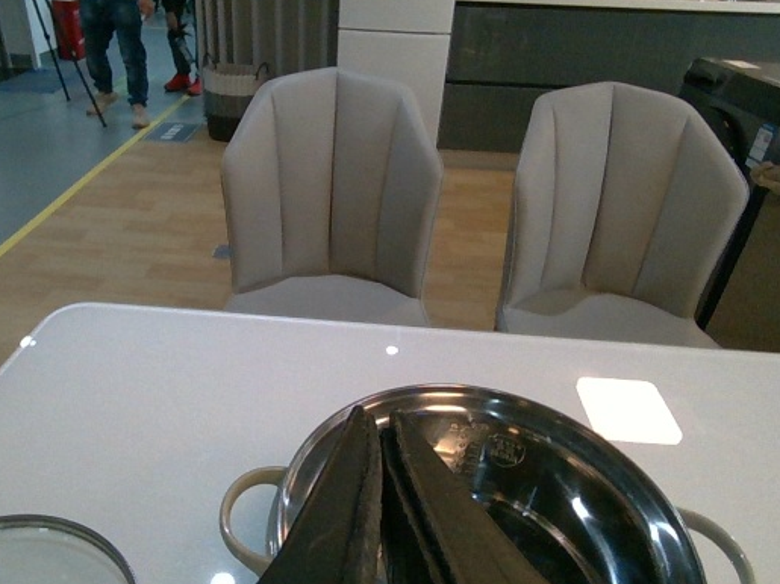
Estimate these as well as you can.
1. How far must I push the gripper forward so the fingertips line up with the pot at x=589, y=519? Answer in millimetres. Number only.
203
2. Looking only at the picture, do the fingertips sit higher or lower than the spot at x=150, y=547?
higher
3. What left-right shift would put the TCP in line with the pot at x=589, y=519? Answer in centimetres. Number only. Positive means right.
17.5
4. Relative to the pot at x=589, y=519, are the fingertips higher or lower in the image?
higher
